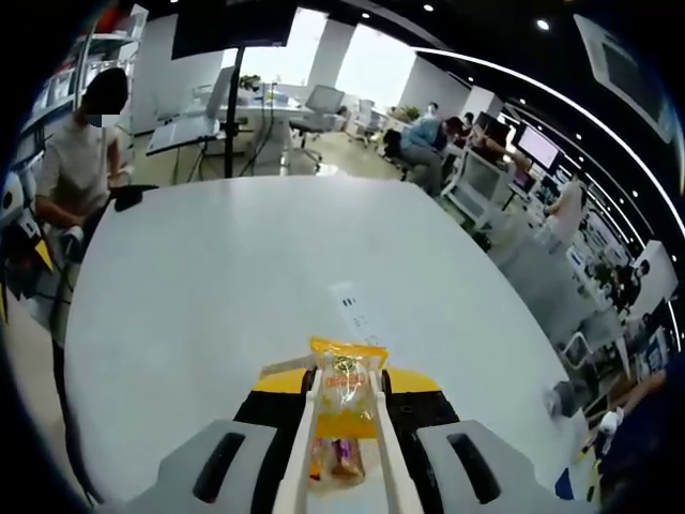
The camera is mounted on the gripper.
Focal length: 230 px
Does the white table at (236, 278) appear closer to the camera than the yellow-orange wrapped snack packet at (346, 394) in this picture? no
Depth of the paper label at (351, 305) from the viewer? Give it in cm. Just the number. 40.6
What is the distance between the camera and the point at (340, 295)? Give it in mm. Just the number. 415
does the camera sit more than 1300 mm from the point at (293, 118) yes
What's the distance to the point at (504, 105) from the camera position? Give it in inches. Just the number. 152.6
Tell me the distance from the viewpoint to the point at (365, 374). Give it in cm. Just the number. 12.2
